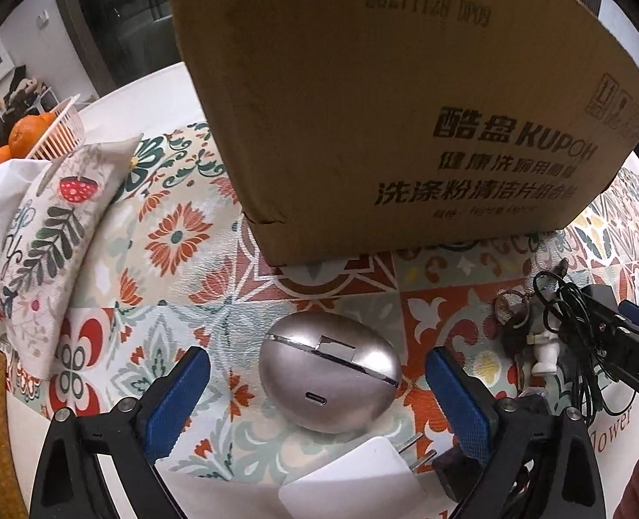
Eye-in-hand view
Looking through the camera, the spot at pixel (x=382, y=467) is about 81 mm away.
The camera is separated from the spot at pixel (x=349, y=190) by 93 mm.
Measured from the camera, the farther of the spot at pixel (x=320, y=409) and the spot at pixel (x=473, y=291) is the spot at pixel (x=473, y=291).
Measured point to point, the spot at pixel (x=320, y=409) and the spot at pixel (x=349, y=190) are 83 mm apart.
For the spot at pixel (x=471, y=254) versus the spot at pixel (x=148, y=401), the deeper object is the spot at pixel (x=471, y=254).
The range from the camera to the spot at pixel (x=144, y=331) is 133 mm.
